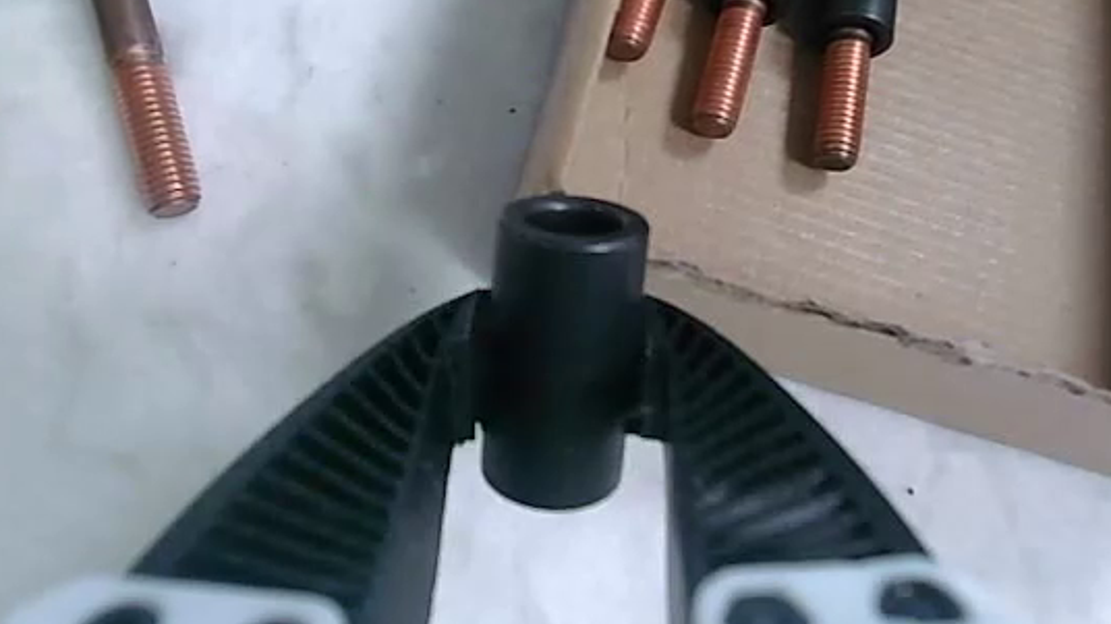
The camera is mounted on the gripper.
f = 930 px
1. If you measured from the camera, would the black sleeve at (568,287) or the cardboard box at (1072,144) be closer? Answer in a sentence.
Between the black sleeve at (568,287) and the cardboard box at (1072,144), the one more in the foreground is the black sleeve.
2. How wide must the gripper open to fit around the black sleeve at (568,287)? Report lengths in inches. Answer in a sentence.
The estimated width of the black sleeve at (568,287) is 0.8 in.
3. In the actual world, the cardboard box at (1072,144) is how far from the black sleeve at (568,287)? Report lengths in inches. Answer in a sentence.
The black sleeve at (568,287) lies at a distance from the cardboard box at (1072,144) of about 6.0 in.
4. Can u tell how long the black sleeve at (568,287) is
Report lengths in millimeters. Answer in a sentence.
At full length, the black sleeve at (568,287) measures close to 42 mm.
